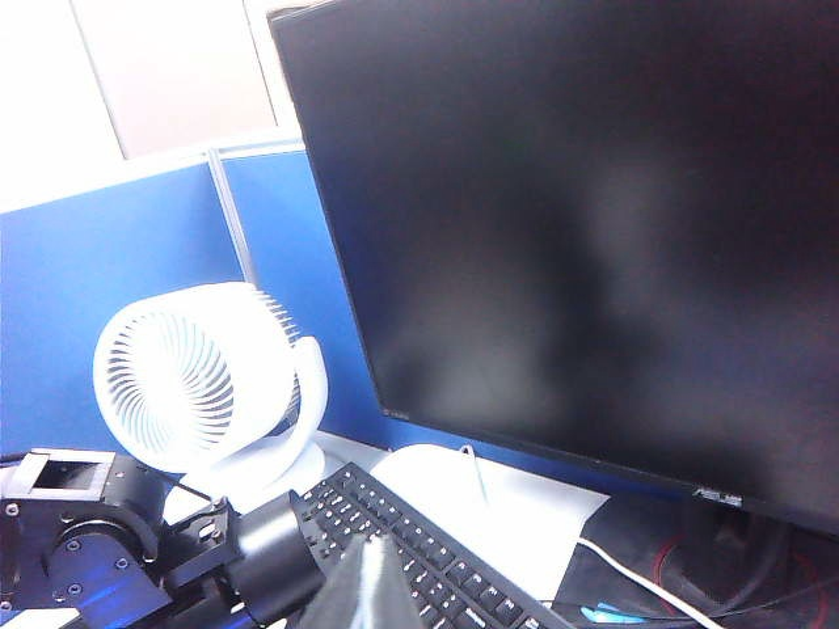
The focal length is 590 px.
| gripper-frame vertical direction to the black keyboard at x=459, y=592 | Down. |
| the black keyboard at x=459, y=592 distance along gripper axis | 23.5 centimetres. |
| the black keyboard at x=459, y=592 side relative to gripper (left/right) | Right. |
